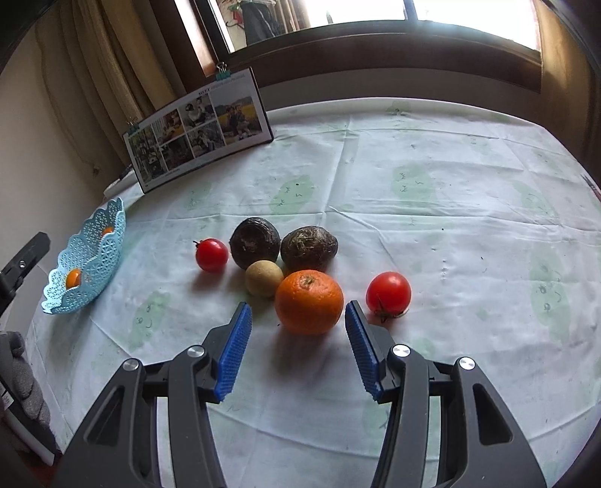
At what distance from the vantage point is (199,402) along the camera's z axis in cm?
5.2

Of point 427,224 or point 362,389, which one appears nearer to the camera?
point 362,389

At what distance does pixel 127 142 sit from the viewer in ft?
1.110

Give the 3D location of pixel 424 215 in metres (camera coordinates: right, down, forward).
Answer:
(0.105, -0.027, 0.171)

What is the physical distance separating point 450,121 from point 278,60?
55.5 cm

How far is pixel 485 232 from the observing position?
0.142m

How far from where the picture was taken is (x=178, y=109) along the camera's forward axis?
0.320 metres

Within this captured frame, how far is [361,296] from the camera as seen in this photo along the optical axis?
143mm

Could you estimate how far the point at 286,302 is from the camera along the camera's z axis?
0.397 feet

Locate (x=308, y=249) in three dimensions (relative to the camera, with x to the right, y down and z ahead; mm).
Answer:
(7, 1, 153)

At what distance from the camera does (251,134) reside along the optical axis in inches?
13.92

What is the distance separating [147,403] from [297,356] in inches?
3.56

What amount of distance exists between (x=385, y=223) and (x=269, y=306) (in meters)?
0.110

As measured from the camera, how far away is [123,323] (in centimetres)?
17.9

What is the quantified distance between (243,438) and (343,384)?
6.9 cm

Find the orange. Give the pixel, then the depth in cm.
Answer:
(308, 301), 11.7 cm

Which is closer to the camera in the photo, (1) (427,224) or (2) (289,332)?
(2) (289,332)

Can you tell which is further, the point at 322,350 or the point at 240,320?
the point at 322,350
